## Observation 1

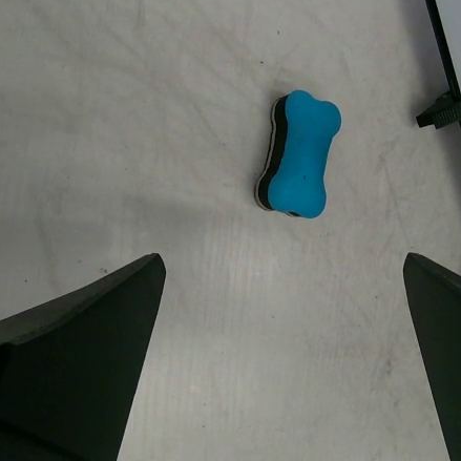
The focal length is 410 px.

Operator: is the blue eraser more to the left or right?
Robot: right
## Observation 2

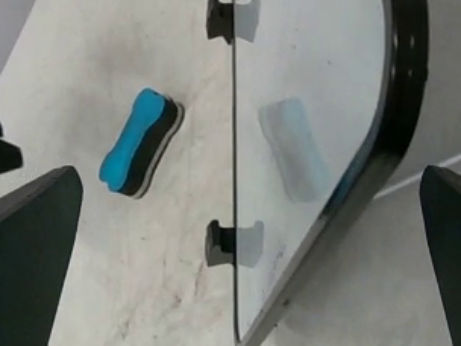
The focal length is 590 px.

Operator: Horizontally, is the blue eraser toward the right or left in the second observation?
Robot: left
